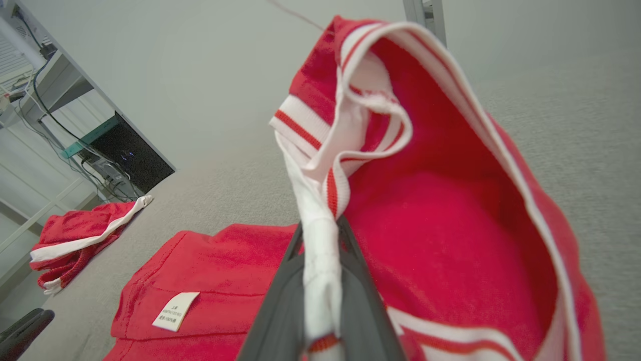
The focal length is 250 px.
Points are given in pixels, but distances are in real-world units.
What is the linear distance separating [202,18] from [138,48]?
0.810 feet

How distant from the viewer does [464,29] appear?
482mm

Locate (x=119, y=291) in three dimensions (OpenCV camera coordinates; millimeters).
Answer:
(-234, 107, 281)

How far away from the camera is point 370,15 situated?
49.4 centimetres

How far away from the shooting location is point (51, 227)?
396 mm

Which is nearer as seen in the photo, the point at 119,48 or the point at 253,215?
the point at 253,215

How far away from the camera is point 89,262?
399 millimetres

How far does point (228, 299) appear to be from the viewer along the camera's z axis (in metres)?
0.18

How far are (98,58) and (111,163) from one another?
0.86 m

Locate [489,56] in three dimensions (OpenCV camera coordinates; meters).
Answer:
(0.353, -0.298, 0.500)

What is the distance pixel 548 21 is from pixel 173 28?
829 millimetres

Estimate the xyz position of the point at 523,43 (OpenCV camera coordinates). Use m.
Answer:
(0.401, -0.308, 0.466)

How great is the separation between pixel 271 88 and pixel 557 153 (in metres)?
0.64

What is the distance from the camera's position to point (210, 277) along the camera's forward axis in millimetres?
204

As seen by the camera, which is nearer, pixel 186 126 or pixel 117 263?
pixel 117 263

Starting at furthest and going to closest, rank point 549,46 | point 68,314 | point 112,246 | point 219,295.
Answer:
point 549,46, point 112,246, point 68,314, point 219,295

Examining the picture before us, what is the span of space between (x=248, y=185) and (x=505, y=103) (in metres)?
0.30

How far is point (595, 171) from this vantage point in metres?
0.15

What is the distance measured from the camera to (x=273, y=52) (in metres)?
0.60

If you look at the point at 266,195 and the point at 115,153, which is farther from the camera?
the point at 115,153

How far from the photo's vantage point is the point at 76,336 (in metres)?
0.27

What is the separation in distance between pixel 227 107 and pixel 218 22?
222mm

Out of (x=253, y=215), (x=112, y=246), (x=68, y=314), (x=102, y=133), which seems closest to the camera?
(x=253, y=215)
